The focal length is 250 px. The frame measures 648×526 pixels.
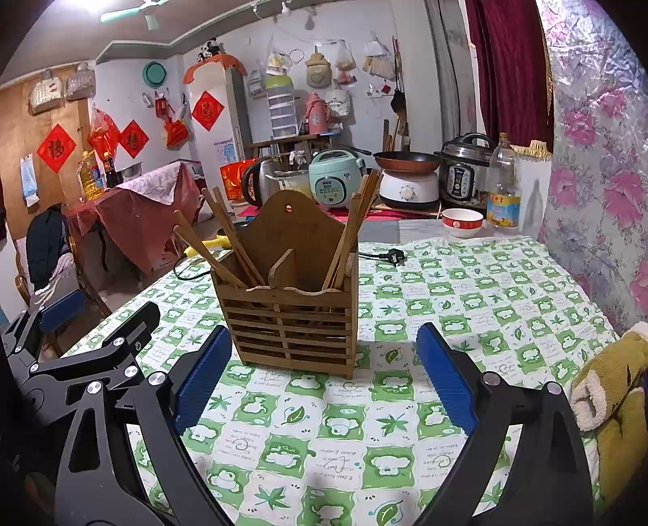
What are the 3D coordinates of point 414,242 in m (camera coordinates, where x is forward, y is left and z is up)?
(0.577, -0.218, 0.040)

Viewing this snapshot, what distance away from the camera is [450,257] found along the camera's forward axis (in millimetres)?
484

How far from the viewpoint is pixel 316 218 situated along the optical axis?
25.4 centimetres

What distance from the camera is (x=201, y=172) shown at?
2537 millimetres

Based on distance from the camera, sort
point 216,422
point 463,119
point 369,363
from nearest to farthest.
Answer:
point 216,422, point 369,363, point 463,119

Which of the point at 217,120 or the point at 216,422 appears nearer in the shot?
the point at 216,422

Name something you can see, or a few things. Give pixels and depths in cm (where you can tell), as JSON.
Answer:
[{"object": "oil bottle", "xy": [502, 182], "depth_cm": 55.3}, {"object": "plush toy", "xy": [612, 405]}, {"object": "red-and-white bowl", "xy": [462, 222], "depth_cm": 56.3}, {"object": "wooden slatted utensil holder", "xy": [292, 324], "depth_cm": 24.4}]

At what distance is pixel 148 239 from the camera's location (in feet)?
4.593

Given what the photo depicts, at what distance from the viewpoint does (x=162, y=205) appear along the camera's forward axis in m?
1.472

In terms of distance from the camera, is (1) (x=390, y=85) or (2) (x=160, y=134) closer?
(1) (x=390, y=85)

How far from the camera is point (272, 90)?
1.759 metres

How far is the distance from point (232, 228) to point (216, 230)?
2.257 metres

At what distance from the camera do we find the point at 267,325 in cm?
24.8

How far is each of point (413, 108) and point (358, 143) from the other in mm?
658

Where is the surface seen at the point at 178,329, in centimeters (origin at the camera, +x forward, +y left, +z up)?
(34.9, 24.2, -11.8)

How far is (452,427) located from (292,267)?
0.777 ft

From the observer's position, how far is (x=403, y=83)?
5.511 feet

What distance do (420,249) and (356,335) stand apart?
0.354 metres
